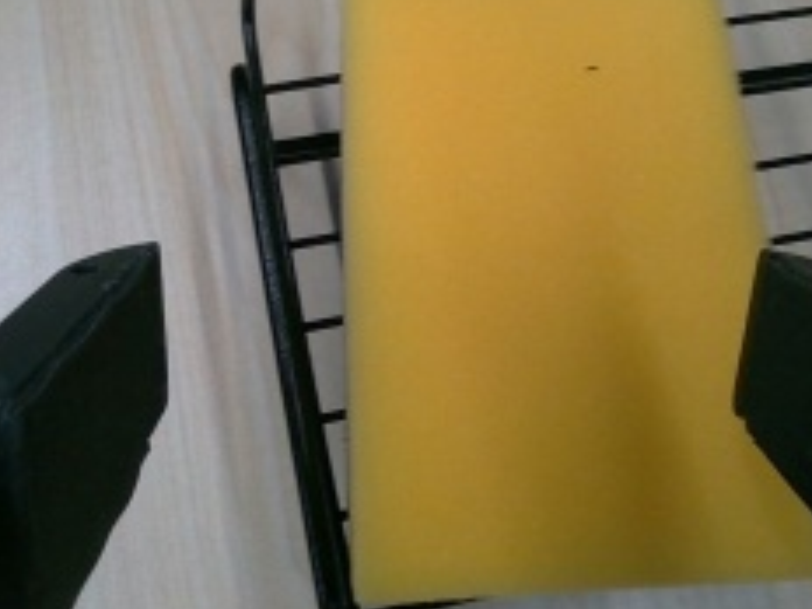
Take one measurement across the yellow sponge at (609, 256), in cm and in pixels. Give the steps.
Physical size ≈ 7.2 cm
Edge pixels: (349, 274), (761, 247)
Size in the image = sqrt((761 - 349)^2 + (274 - 247)^2) = 413 px
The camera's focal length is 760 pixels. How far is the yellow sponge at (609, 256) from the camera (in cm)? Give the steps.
Distance from the camera = focal length * physical size / size in the image = 760 * 7.2 / 413 = 13.2 cm
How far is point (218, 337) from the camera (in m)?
0.180
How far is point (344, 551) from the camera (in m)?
0.130
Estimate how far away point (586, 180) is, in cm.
13.2
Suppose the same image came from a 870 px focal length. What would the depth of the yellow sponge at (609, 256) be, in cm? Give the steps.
Distance from the camera = focal length * physical size / size in the image = 870 * 7.2 / 413 = 15.2 cm
